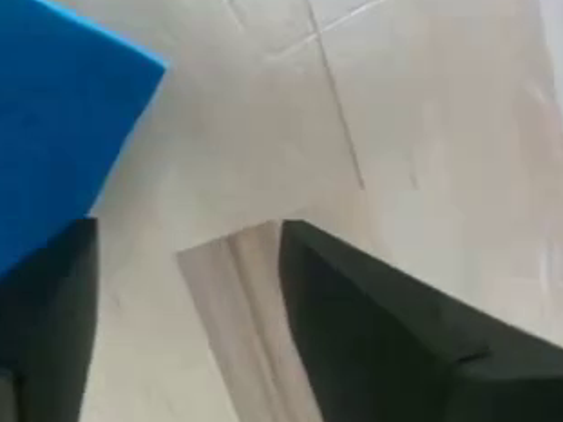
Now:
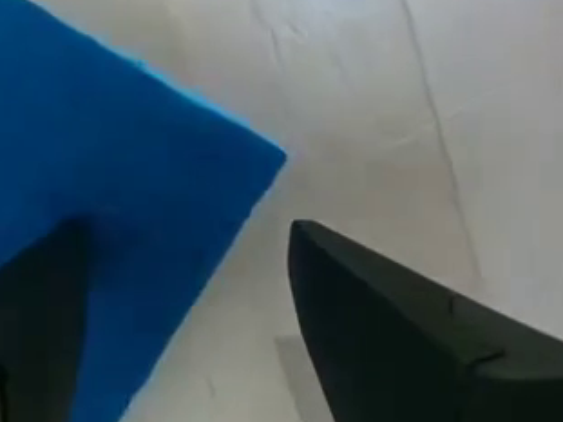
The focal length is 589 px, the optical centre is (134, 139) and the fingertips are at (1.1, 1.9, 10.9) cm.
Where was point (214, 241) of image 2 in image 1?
[102, 155]
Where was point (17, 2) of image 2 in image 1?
out of view
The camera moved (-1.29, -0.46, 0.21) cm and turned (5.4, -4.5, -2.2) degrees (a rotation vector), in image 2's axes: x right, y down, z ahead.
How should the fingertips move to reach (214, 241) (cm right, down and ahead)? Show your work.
Same point in image 1: (102, 155)
Lens distortion: small
With the camera's turn undone = (102, 155) rotated by (-5.4, 4.5, 2.2) degrees = (147, 210)
Parallax in x = 147 - 214 = -67 px
Pixels from centre = 147 - 134 = 13 px
Depth = (focal length * move right - pixels from centre * move ahead) / parallax = (589 * (-1.29) - 13 * 0.21) / (-67) = (-759.81 - 2.73) / (-67) = -762.54 / (-67) = 11.4 cm
Right of the camera = (x - centre x) * depth / focal length = (214 - 134) * 11.4 / 589 = 1.5 cm
Down from the camera = (y - centre y) * depth / focal length = (241 - 139) * 11.4 / 589 = 2.0 cm
Offset = (right, down, depth) - fingertips = (1.5, 2.0, 11.4) - (1.1, 1.9, 10.9) = (0.4, 0.1, 0.5) cm
Between the fingers? yes
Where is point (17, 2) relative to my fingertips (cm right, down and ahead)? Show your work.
Same point in image 1: out of view, so can't triangulate
Estimated depth ≈ 10.2 cm
Right of the camera = (x - centre x) * depth / focal length = (17 - 134) * 10.2 / 589 = -2.0 cm
Down from the camera = (y - centre y) * depth / focal length = (2 - 139) * 10.2 / 589 = -2.4 cm
Offset = (right, down, depth) - fingertips = (-2.0, -2.4, 10.2) - (1.1, 1.9, 10.9) = (-3.1, -4.3, -0.7) cm
Between the fingers? no
